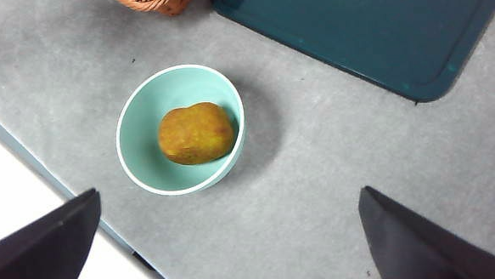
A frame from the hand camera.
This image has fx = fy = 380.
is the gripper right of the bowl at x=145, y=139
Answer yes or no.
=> yes
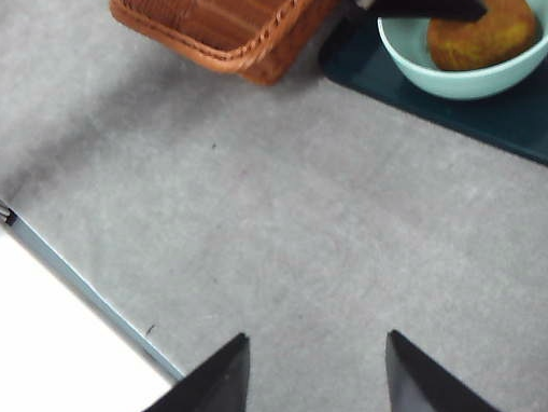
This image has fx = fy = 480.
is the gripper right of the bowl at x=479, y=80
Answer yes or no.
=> no
